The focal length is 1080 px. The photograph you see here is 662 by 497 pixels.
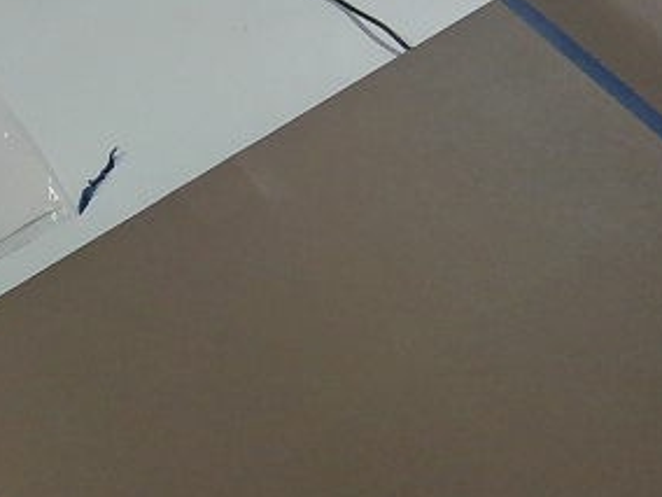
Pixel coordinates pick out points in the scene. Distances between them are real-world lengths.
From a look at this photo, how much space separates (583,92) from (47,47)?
0.411 m

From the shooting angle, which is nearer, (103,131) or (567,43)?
(567,43)

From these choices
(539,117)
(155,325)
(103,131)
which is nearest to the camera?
(155,325)

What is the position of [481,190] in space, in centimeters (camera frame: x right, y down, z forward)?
(7.9, -3.1, 58.8)

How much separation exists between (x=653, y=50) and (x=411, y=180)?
15.7 centimetres

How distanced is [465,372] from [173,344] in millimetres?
147

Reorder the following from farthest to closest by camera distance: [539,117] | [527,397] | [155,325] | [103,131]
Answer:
[103,131] → [539,117] → [155,325] → [527,397]

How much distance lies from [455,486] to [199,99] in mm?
375

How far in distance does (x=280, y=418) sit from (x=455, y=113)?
20.3 centimetres

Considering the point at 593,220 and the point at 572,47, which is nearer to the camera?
the point at 593,220

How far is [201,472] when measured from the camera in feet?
1.699

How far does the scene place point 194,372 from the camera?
1.788ft

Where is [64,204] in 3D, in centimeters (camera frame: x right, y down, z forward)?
(-18.4, -3.1, 73.3)

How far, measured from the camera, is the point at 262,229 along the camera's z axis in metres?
0.586

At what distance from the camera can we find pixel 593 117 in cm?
60.6

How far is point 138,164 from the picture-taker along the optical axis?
0.746 meters

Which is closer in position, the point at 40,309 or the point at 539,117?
the point at 40,309

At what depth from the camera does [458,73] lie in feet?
2.065

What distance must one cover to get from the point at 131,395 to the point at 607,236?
253mm

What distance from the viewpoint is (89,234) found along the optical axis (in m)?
0.719

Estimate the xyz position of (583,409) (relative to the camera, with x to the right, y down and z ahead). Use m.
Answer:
(0.116, 0.074, 0.520)

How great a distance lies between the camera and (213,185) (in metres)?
0.604

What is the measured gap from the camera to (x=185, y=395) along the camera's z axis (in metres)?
0.539
